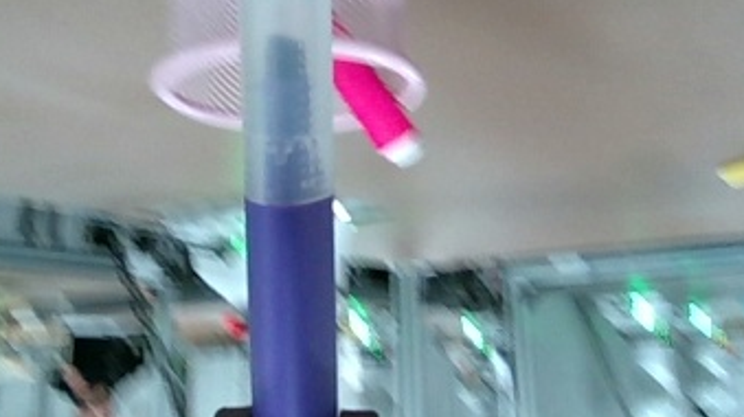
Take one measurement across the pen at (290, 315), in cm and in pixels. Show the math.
Physical size: about 1.4 cm
Opposite edges: (250, 316), (335, 315)
Size in the image = sqrt((335 - 250)^2 + (316 - 315)^2) = 85 px
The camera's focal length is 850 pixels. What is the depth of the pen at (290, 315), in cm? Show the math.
Depth = focal length * physical size / size in the image = 850 * 1.4 / 85 = 14.0 cm
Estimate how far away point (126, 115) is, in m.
0.63
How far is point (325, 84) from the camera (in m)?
0.14
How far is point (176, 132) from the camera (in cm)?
68.7
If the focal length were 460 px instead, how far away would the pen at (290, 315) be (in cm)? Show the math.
Depth = focal length * physical size / size in the image = 460 * 1.4 / 85 = 7.6 cm
